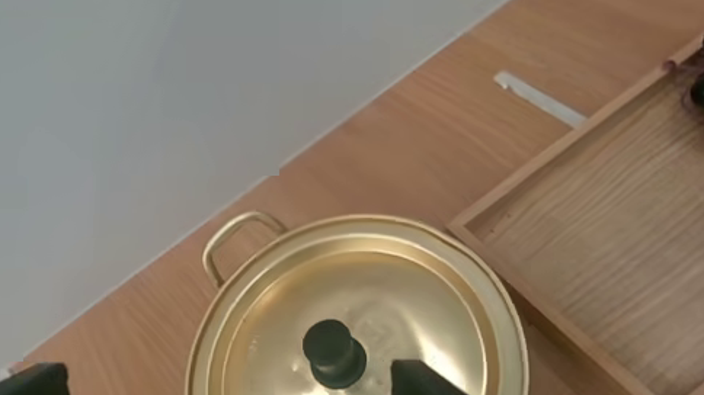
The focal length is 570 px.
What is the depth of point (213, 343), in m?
0.308
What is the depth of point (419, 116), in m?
0.443
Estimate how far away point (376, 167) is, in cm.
43.1
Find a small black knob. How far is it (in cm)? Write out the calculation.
Location: (333, 349)
Edge pixels: (310, 326), (354, 383)
Span in the image = sqrt((354 - 310)^2 + (383 - 326)^2) = 72 px
Real span ≈ 3.4 cm
Depth = focal length * real span / span in the image = 570 * 3.4 / 72 = 26.9 cm
